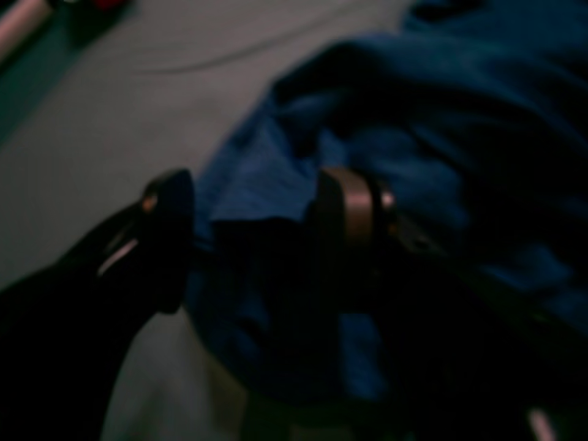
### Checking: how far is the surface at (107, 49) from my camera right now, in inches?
8.2

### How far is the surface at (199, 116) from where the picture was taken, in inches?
7.4

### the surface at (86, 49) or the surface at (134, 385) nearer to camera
surface at (134, 385)

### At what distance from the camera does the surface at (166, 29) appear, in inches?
7.9

